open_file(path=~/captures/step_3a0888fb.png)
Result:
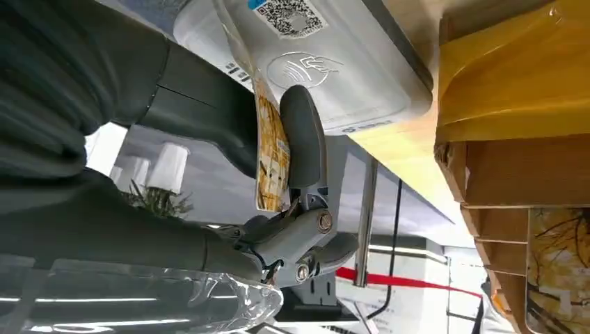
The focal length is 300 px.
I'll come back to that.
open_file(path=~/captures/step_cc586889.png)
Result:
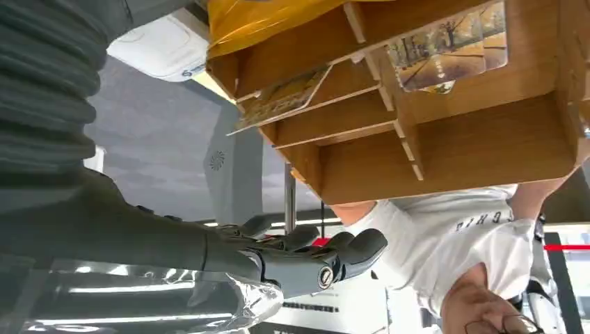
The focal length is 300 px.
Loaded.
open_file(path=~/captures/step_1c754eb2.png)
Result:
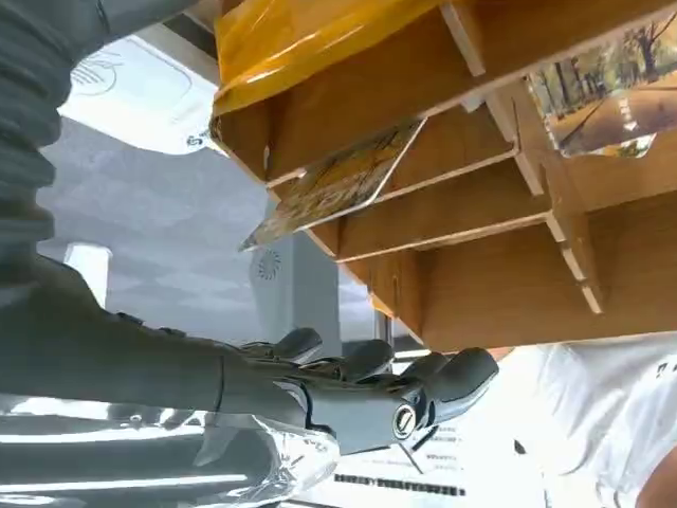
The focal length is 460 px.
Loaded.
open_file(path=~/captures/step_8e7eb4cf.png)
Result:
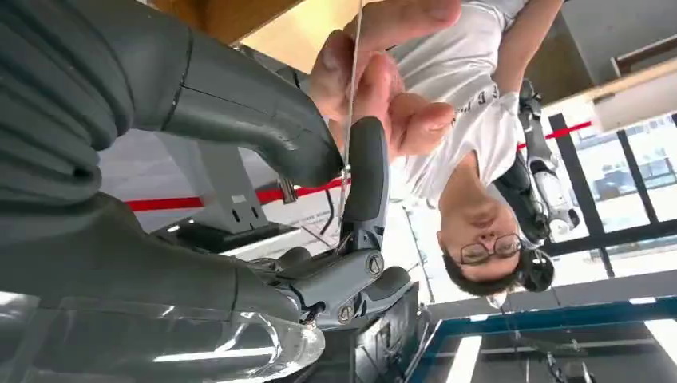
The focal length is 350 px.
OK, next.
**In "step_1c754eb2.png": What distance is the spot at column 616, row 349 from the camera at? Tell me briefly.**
The spot at column 616, row 349 sits about 26.4 inches away.

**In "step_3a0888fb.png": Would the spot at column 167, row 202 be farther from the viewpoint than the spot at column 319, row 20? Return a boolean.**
true

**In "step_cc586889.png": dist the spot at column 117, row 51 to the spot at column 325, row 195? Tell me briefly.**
Looks like 8.1 inches.

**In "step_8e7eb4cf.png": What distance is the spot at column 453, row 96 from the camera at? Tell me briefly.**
Maybe 32.2 inches.

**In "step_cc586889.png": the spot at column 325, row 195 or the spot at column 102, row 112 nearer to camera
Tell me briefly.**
Looks like the spot at column 325, row 195.

